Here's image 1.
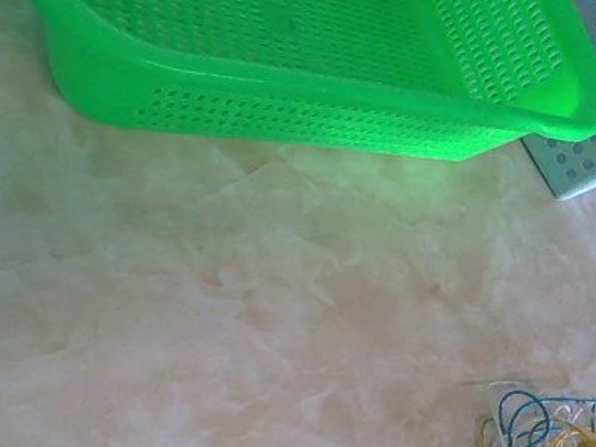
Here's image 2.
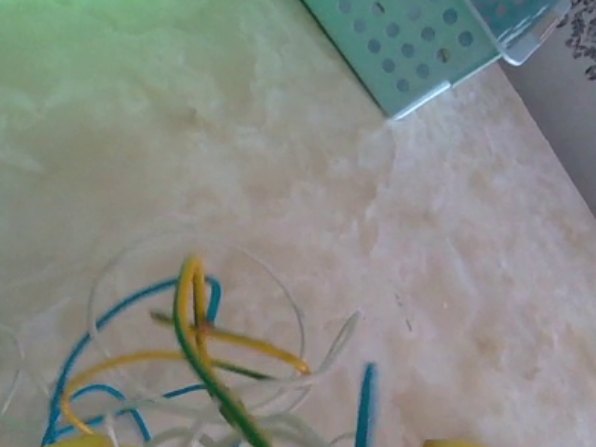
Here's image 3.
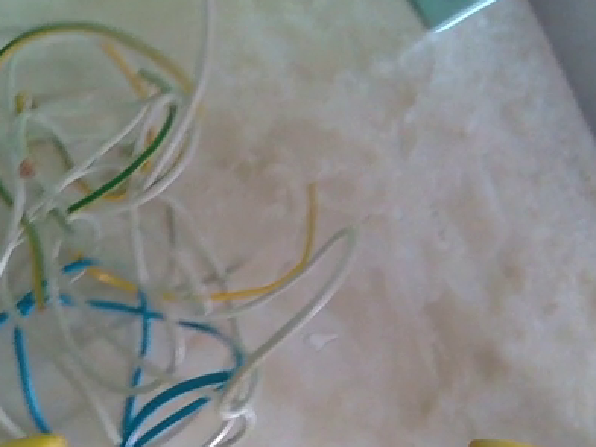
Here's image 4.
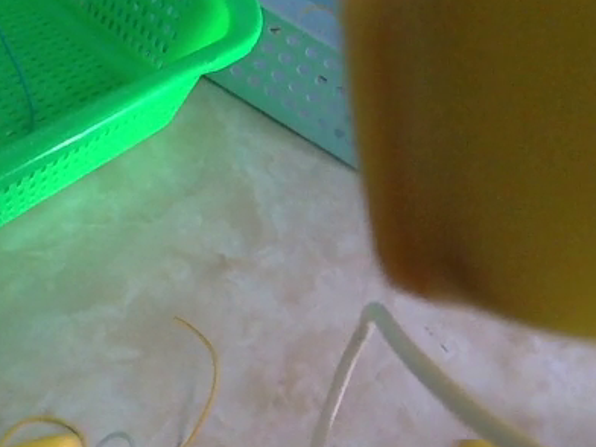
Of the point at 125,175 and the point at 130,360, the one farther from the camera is the point at 125,175.
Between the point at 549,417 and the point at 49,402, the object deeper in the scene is the point at 549,417.
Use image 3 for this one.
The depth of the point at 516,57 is 473 mm.
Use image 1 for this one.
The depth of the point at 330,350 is 327 mm.
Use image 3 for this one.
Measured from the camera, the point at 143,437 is 155 mm away.
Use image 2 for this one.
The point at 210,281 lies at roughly 244 mm from the camera.
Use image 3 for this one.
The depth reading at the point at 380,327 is 244 mm.
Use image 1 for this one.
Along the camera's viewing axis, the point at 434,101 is 301 mm out.
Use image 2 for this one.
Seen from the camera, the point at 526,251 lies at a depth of 441 mm.
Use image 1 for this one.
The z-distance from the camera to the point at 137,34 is 349 mm.
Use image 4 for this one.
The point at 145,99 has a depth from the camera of 283 mm.
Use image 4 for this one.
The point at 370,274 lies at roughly 405 mm from the camera.
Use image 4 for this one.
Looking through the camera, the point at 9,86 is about 374 mm away.
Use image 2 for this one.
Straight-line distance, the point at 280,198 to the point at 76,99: 105 mm.
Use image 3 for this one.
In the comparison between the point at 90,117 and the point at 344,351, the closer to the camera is the point at 90,117.
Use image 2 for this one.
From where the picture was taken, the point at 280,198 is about 294 mm away.
